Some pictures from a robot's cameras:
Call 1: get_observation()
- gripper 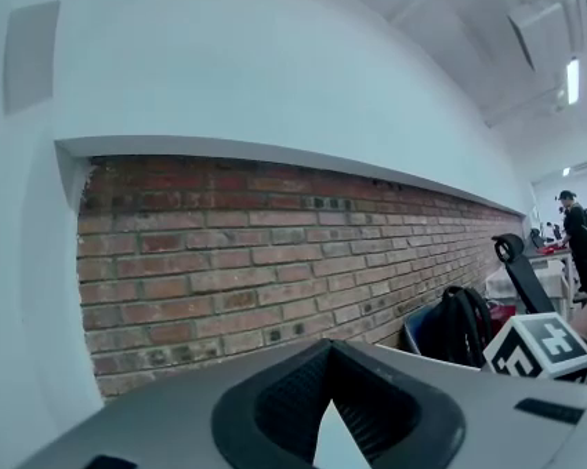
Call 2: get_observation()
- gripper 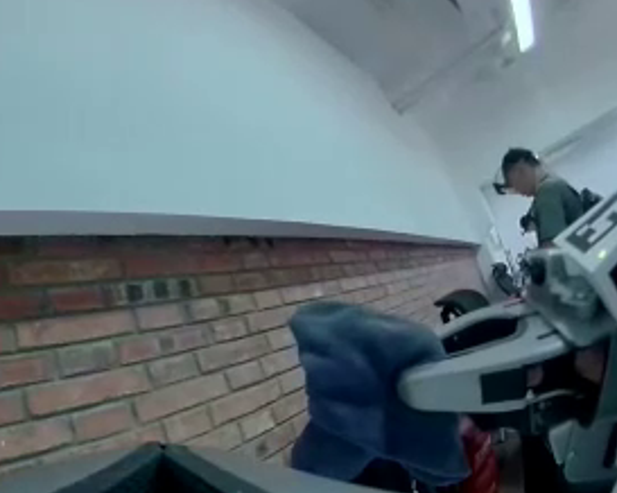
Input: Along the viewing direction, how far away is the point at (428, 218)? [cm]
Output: The camera is 225 centimetres from the point at (428, 218).
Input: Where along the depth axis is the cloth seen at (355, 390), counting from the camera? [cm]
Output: 21 centimetres.
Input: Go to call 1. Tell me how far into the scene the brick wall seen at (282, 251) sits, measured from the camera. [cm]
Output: The camera is 65 centimetres from the brick wall seen at (282, 251).
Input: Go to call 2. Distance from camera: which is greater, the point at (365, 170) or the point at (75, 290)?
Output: The more distant is the point at (365, 170).
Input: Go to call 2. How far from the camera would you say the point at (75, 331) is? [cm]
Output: Estimated at 49 centimetres.
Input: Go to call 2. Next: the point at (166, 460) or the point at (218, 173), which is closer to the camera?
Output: The closer one is the point at (166, 460).
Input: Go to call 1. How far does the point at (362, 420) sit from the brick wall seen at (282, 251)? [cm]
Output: About 58 centimetres, straight-line.
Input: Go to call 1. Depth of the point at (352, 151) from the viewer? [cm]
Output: The depth is 67 centimetres.
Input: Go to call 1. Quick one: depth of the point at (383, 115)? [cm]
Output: I'd say 80 centimetres.
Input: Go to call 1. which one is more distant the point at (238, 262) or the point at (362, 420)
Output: The more distant is the point at (238, 262).
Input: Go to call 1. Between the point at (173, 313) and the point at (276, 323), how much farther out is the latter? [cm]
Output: Approximately 10 centimetres.
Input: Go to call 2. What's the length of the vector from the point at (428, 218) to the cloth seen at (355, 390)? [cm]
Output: ~217 centimetres
